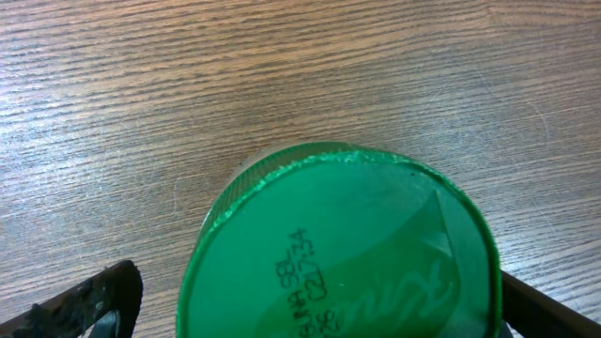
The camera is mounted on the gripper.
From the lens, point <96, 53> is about 122 mm away.
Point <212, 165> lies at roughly 134 mm from the camera.
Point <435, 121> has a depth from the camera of 148 mm.
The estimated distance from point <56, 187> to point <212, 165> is 64 mm.
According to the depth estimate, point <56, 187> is 125 mm from the camera.
